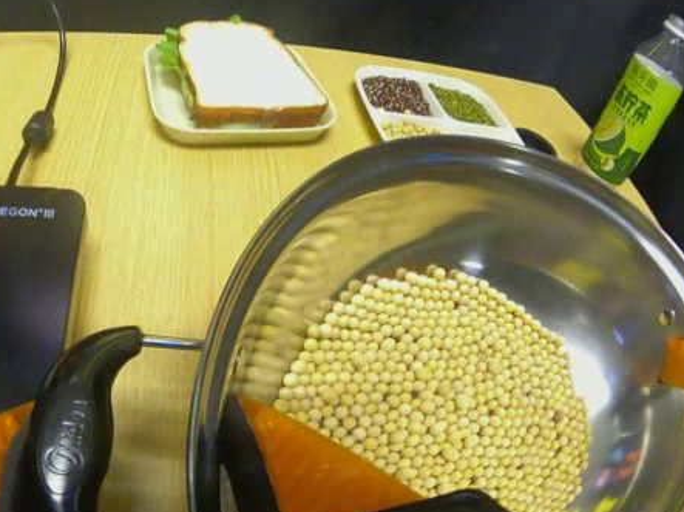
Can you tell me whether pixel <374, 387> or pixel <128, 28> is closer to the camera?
pixel <374, 387>
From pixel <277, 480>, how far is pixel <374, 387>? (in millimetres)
about 114 millimeters
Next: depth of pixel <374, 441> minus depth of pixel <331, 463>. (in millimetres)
about 86 millimeters
